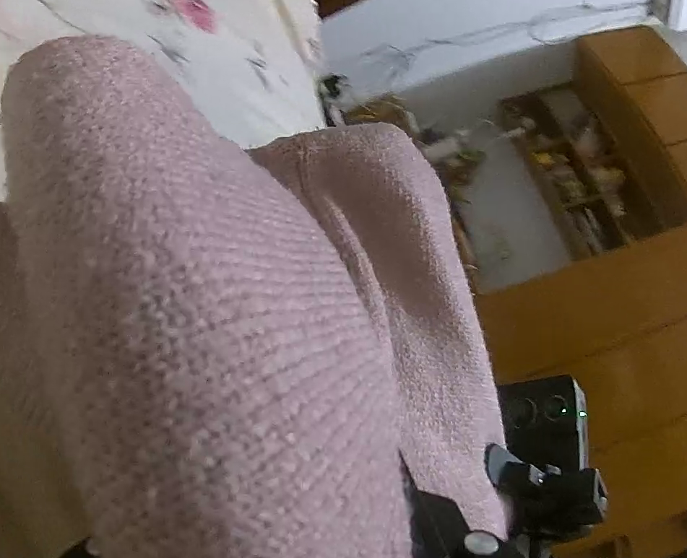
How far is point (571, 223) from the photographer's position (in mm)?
2108

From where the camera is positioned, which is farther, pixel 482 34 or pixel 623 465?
pixel 482 34

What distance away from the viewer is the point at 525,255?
2.256 m

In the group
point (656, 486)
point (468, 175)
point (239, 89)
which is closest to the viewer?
point (239, 89)

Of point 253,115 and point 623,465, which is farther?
point 623,465

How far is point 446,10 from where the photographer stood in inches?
70.29

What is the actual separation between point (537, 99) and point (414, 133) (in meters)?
0.973

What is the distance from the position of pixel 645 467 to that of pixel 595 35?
2.290m

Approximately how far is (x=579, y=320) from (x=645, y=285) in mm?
332

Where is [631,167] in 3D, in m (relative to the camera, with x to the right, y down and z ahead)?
(1.634, -0.694, 2.071)

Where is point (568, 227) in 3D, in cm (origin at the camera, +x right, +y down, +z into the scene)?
(120.0, -31.2, 214.7)

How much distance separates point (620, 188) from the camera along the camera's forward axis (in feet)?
6.957

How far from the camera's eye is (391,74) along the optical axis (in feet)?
6.907

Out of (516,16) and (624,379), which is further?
(516,16)

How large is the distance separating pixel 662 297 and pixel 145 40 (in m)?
1.817

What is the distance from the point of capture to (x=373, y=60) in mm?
1998

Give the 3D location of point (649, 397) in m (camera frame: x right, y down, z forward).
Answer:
(1.168, 0.379, 1.334)

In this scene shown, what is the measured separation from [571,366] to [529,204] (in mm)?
1114

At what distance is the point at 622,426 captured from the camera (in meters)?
1.347

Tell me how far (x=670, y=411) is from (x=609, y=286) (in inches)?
21.55

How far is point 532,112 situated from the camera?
240.6 cm

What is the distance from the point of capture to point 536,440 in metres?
0.307

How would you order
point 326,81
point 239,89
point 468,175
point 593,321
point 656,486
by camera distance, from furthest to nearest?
1. point 468,175
2. point 326,81
3. point 593,321
4. point 656,486
5. point 239,89
